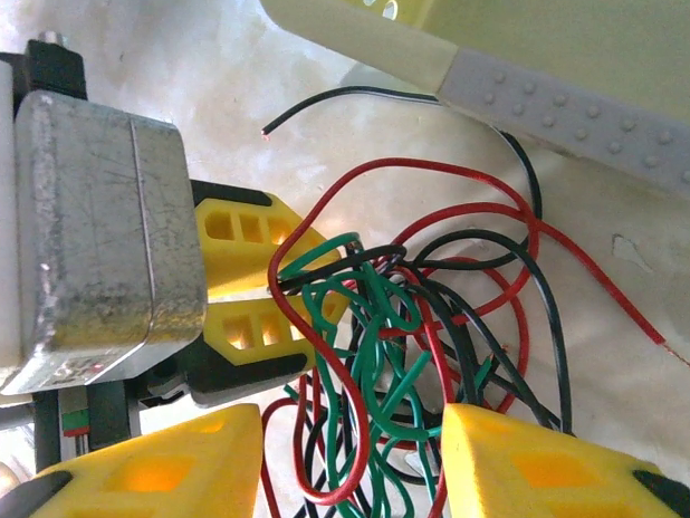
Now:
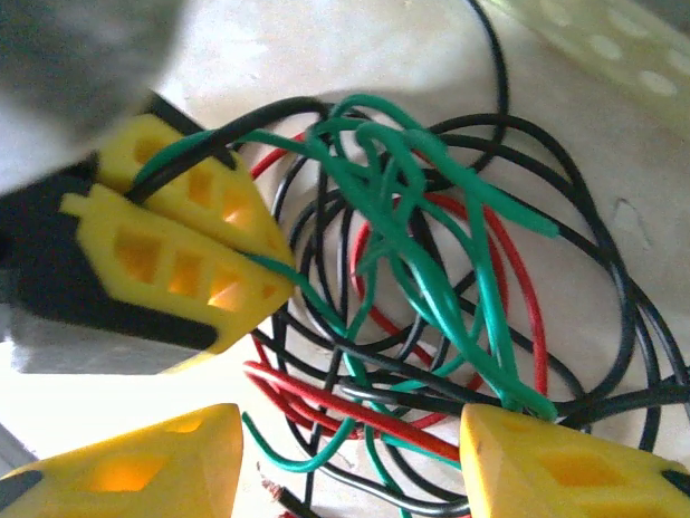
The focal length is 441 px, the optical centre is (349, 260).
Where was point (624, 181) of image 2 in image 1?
[615, 220]
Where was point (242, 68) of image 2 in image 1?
[311, 183]
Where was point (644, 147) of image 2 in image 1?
[626, 191]
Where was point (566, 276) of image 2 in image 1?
[583, 304]
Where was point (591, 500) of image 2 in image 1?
on the gripper
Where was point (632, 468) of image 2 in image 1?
on the gripper
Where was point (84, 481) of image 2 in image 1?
on the gripper
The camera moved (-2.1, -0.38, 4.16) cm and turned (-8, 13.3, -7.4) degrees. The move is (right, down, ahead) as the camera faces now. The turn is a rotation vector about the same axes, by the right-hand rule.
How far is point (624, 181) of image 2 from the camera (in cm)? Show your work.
Match in image 1: (615, 220)
Lens distortion: small
With the camera's turn undone = (615, 220) rotated by (8, -13.3, 7.4) degrees = (500, 190)
Disparity in x = 500 − 624 = -124 px
Pixels from centre = 500 − 349 = 151 px
Depth = (focal length × move right − pixels from centre × move ahead) ÷ disparity = (441 × (-2.1) − 151 × 4.16) ÷ (-124) = (-926.1 − 628.16) ÷ (-124) = -1554.26 ÷ (-124) = 12.5 cm
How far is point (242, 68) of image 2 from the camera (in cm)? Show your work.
Match in image 1: (311, 183)
Lens distortion: small
With the camera's turn undone = (311, 183) rotated by (8, -13.3, 7.4) degrees = (216, 100)
Disparity in y = 100 − 68 = 32 px
Pixels from centre = 100 − 260 = -160 px
Depth = (focal length × move down − pixels from centre × move ahead) ÷ disparity = (441 × (-0.38) − (-160) × 4.16) ÷ 32 = (-167.58 − (-665.6)) ÷ 32 = 498.02 ÷ 32 = 15.6 cm
